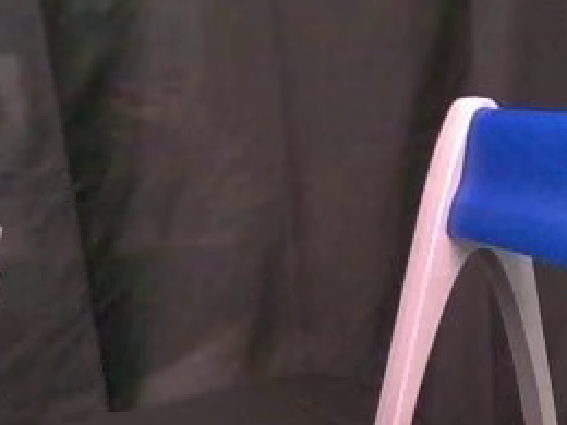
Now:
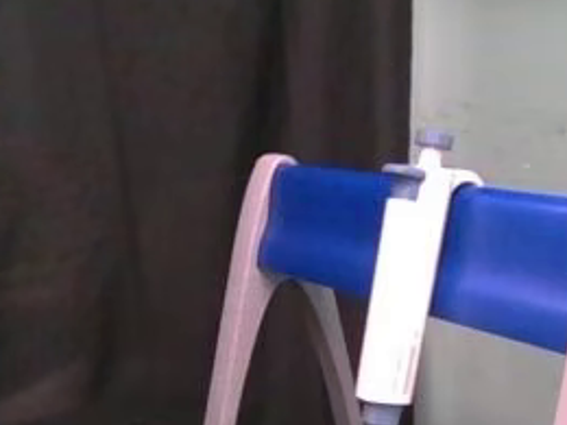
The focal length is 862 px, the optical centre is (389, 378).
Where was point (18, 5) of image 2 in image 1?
out of view
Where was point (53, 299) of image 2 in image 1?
[212, 270]
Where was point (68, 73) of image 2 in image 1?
[235, 20]
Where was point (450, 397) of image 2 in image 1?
out of view
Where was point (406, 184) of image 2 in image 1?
out of view
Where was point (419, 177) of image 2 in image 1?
out of view
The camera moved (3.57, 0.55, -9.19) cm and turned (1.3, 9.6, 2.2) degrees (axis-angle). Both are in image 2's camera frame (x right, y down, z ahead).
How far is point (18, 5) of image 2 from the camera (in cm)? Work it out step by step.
Same point in image 1: out of view, so can't triangulate
Estimated depth ≈ 71.3 cm
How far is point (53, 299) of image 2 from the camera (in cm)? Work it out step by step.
Same point in image 1: (212, 270)
Lens distortion: small
Corrected for the turn = (212, 270) rotated by (-1.3, -9.6, -2.2) degrees = (51, 295)
Shift in y = 295 - 299 = -4 px, too small to triangulate
Estimated depth ≈ 81.4 cm
